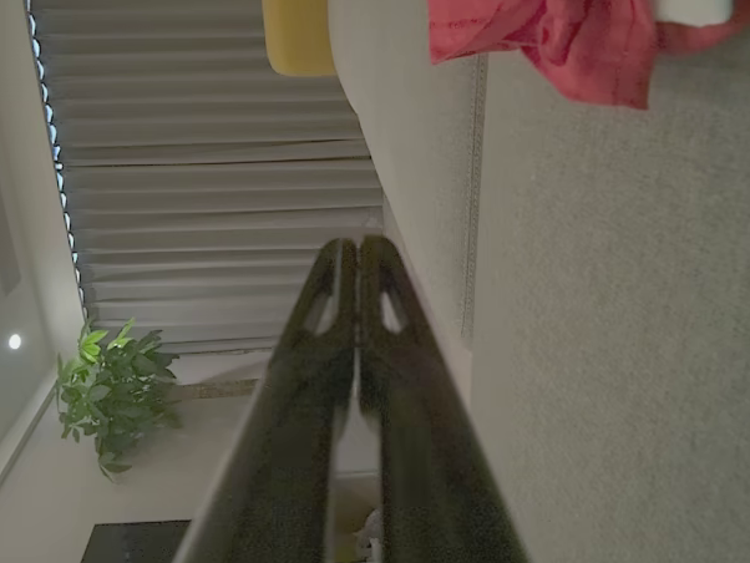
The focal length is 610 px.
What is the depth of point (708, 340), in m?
0.17
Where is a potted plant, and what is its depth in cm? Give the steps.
Pixel: (116, 378)
Opposite edges: (63, 435), (162, 352)
Span in the image = √((162 - 63)² + (435 - 352)²) = 129 px
Physical span ≈ 73.8 cm
Depth = focal length · physical span / span in the image = 610 · 73.8 / 129 = 349.0 cm
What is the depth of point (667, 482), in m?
0.19
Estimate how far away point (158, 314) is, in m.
4.16
